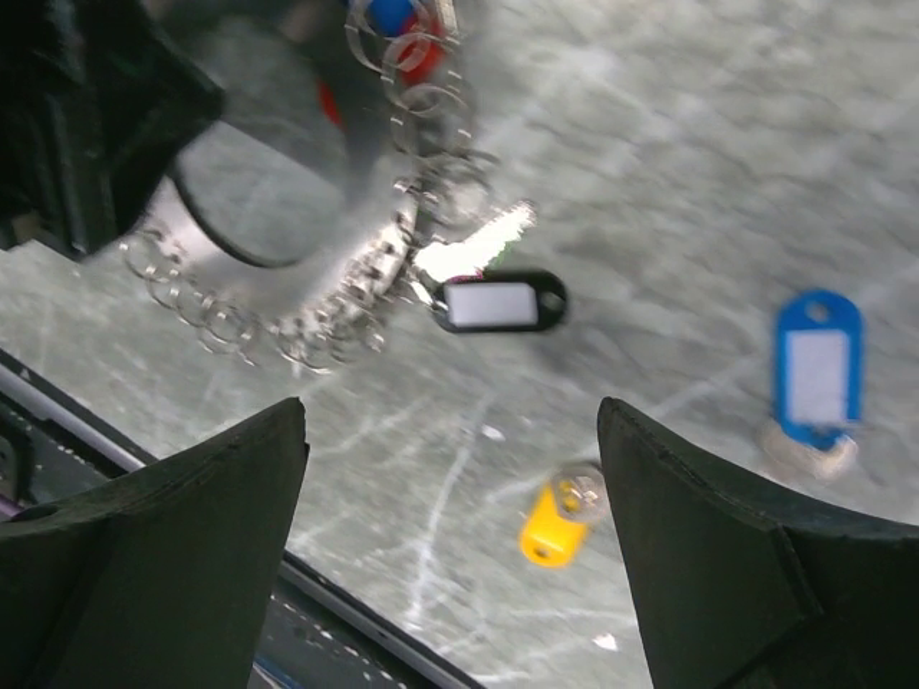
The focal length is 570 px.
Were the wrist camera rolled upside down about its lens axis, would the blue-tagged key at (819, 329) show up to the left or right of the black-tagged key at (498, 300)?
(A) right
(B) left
B
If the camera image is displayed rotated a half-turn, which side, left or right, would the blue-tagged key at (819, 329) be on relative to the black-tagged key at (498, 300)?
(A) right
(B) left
B
